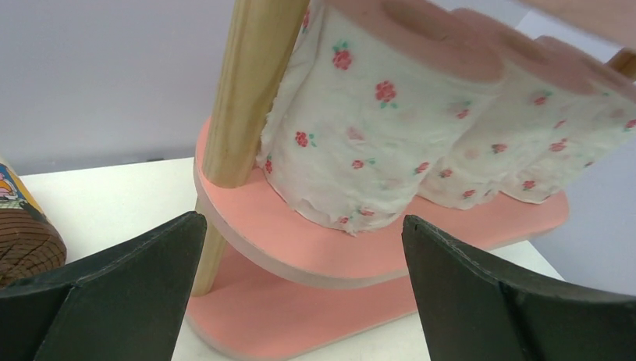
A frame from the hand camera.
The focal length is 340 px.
Input: Please tell me whether point (x=8, y=44) or point (x=361, y=234) is farther from the camera.
Output: point (x=8, y=44)
Input: From this vantage point, how far off is point (x=234, y=169)?
Output: 0.195 m
Input: Is point (x=147, y=227) or is point (x=303, y=255) the farther one from the camera?
Output: point (x=147, y=227)
